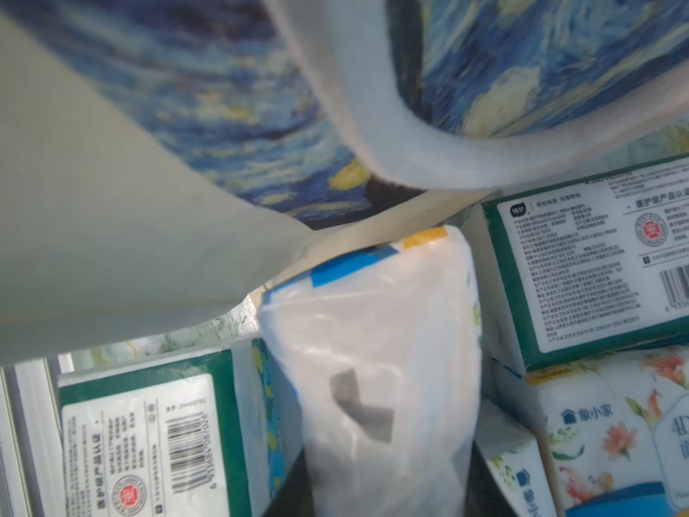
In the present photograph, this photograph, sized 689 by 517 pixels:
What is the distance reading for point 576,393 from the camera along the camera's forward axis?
0.13 m

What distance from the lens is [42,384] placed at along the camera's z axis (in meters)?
0.23

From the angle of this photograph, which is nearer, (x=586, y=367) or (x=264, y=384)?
(x=586, y=367)

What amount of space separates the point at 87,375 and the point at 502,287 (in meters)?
0.23

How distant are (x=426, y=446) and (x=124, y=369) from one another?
0.564 feet

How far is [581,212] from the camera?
151 mm

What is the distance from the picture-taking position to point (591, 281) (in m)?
0.14

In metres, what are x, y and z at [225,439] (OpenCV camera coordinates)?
(-0.060, 0.087, 0.159)

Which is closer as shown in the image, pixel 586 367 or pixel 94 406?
pixel 586 367

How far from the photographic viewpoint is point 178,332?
0.22 metres

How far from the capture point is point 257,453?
0.17 m

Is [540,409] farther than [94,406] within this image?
No

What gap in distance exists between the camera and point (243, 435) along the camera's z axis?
0.527ft

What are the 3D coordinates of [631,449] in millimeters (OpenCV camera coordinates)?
(137, 85, 124)

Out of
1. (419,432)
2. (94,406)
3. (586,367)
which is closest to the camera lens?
(419,432)

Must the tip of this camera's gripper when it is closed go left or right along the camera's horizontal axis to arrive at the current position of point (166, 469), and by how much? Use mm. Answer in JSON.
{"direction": "left", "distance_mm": 99}

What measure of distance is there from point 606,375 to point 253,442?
188 millimetres

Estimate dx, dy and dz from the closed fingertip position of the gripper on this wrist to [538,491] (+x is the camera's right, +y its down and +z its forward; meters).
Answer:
(0.081, 0.056, 0.035)

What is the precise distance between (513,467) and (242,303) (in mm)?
186

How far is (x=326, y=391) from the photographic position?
6.8 cm

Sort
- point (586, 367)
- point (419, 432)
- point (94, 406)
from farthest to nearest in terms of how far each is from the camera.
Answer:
1. point (94, 406)
2. point (586, 367)
3. point (419, 432)

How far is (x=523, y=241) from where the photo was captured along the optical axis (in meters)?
0.15

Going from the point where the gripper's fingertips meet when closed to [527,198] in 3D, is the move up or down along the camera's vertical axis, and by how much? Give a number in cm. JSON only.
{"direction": "up", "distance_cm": 8.2}

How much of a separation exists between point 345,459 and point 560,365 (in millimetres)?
144

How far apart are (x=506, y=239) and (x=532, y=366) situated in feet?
0.22

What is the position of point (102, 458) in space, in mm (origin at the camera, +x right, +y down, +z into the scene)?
(-120, 93, 161)

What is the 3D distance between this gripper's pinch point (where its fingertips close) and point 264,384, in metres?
0.12
